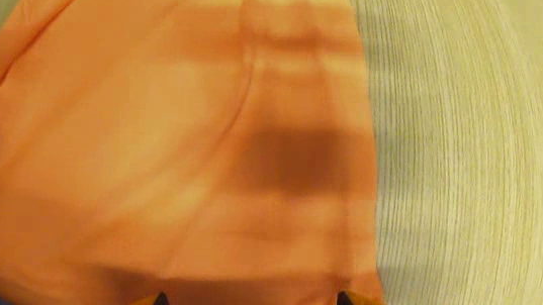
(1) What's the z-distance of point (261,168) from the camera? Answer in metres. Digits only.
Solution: 0.169
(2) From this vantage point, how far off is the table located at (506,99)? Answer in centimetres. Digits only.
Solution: 19.0
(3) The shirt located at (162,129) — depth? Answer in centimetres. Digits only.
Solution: 17.2
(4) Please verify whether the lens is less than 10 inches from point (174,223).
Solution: Yes
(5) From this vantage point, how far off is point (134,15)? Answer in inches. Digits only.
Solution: 7.6
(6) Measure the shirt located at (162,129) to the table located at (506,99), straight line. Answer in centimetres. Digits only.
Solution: 23.6
